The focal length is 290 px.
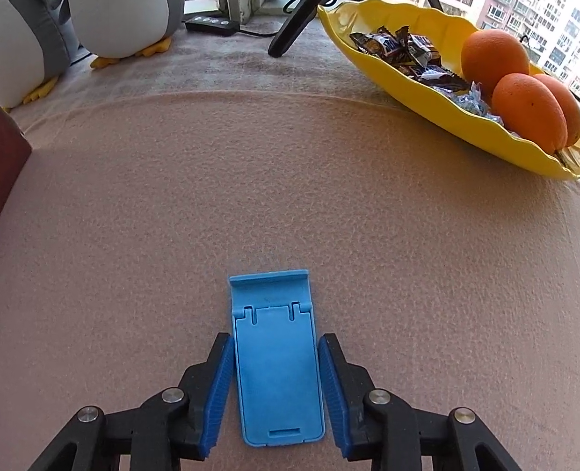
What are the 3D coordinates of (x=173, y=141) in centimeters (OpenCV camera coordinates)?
(-7.7, -6.5, 17.7)

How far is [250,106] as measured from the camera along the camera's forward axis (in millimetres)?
191

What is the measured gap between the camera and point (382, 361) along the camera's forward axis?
12.1 centimetres

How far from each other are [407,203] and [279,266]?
0.083 metres

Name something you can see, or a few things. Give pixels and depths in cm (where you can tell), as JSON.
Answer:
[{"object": "blue phone stand", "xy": [278, 363], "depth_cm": 11.1}, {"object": "yellow dish", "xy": [452, 97]}]

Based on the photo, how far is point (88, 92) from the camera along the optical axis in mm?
218

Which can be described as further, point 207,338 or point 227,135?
point 227,135

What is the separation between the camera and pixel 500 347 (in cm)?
12.2

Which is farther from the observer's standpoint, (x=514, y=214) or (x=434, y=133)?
(x=434, y=133)

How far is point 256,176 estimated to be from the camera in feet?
0.536

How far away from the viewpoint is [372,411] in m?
0.067

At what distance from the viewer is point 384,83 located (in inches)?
6.23

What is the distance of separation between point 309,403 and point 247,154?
0.140 meters

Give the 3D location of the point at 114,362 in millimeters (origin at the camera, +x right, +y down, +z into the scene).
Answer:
(-89, 62, 116)

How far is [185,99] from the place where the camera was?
19.7 centimetres

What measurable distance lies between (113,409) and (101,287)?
0.067 metres

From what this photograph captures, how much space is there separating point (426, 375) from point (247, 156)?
156mm

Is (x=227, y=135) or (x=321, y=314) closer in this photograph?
(x=321, y=314)
